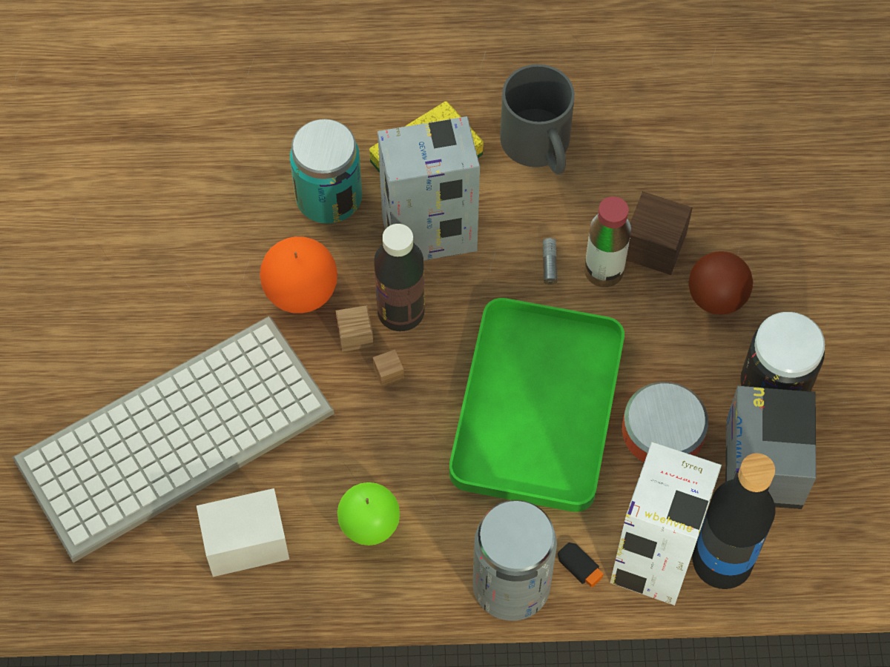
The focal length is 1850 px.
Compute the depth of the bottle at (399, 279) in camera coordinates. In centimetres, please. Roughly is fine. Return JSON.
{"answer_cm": 185}
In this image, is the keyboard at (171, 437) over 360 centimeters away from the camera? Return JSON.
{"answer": false}
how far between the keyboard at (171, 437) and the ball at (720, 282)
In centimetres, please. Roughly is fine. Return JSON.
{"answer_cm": 58}
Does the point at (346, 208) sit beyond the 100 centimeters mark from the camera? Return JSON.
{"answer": true}
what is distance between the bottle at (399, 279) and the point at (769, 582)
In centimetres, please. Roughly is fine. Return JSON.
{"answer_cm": 47}
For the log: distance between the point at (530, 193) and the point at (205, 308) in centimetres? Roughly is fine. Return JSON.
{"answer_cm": 38}
